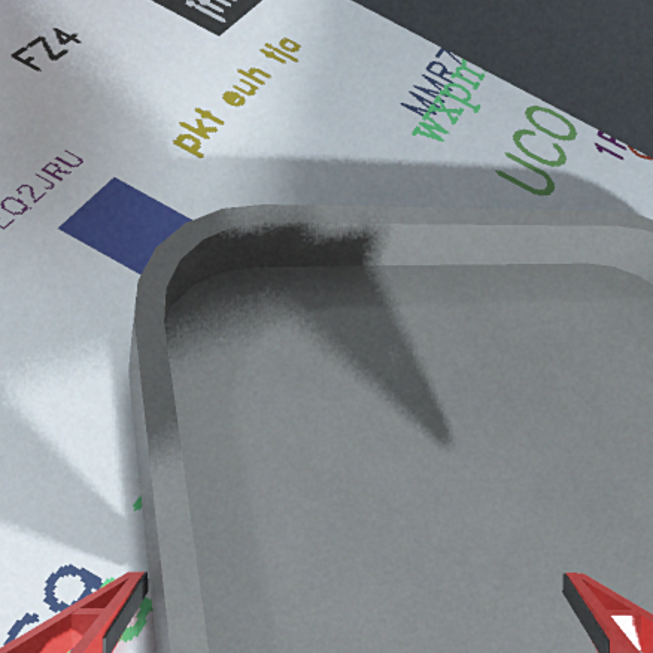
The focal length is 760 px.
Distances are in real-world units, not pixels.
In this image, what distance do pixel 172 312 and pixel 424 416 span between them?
0.245ft

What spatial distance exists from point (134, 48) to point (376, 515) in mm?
187

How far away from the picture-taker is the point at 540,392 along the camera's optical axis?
0.226m

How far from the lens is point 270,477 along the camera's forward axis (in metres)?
0.188

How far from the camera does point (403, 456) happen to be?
0.660ft

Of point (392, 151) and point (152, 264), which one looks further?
point (392, 151)

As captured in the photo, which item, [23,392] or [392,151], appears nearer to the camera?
[23,392]

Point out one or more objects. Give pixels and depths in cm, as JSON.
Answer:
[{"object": "tray", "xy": [436, 462], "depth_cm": 20.3}]

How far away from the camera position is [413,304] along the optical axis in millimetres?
233

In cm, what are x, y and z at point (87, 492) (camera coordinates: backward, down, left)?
(-17.7, 3.8, 5.5)

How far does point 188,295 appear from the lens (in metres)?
0.213

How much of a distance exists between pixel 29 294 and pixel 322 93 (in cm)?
13.9

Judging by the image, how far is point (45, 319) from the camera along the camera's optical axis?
20.1cm

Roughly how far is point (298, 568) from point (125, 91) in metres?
0.170

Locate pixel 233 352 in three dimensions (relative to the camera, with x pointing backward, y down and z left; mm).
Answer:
(-206, 7, 25)

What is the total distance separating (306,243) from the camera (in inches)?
8.73

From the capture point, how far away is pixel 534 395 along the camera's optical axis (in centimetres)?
22.5
